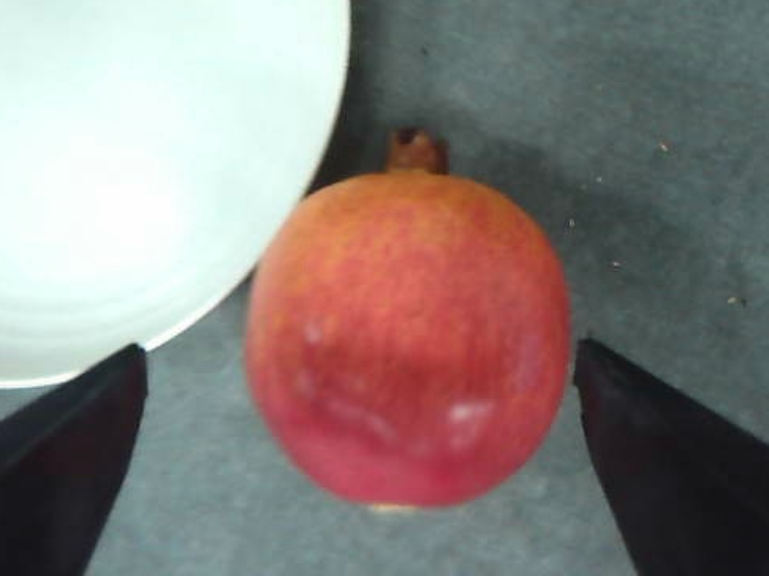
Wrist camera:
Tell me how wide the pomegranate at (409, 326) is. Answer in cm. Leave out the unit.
7.1
